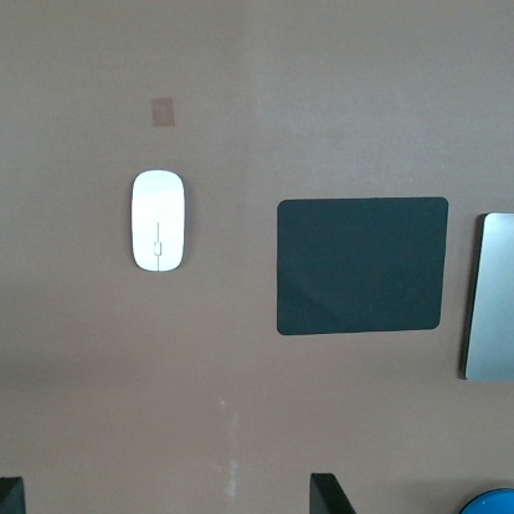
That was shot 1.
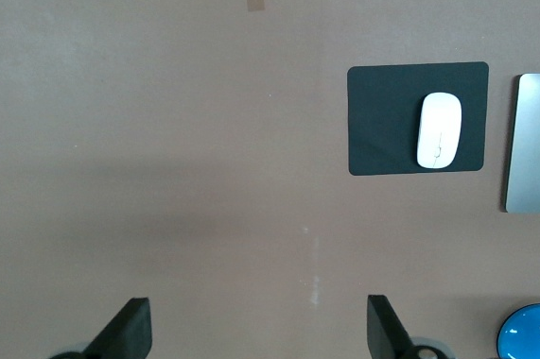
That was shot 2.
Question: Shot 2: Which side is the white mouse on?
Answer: right

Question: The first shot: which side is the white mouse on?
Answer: left

